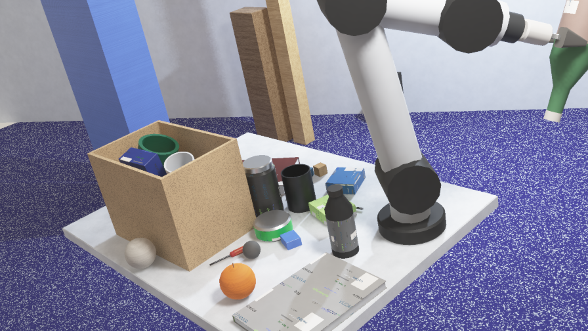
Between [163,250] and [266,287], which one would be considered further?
[163,250]

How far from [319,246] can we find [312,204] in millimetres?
134

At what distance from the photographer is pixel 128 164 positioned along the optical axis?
1327mm

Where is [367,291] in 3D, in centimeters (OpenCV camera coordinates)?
(13.1, 22.5, 109.8)

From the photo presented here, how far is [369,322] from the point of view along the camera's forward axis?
223.3cm

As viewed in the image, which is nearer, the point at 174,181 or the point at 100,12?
the point at 174,181

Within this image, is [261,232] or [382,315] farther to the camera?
[382,315]

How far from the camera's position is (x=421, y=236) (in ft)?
3.987

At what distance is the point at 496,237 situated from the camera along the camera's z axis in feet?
8.390

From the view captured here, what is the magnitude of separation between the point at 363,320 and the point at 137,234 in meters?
0.587

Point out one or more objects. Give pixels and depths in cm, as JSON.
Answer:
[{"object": "ball", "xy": [251, 249], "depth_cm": 126.8}, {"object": "jar", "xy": [262, 184], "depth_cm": 137.6}, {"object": "bottle", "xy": [340, 223], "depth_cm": 119.5}, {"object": "book", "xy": [312, 298], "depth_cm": 111.0}]

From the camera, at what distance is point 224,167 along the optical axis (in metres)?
1.307

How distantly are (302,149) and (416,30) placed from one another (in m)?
0.715

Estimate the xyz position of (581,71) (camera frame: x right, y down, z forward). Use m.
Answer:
(0.531, -0.174, 1.136)

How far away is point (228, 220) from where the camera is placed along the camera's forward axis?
1341mm

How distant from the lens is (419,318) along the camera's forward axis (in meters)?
2.204

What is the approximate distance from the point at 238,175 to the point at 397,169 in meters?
0.358

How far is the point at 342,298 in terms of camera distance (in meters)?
1.095
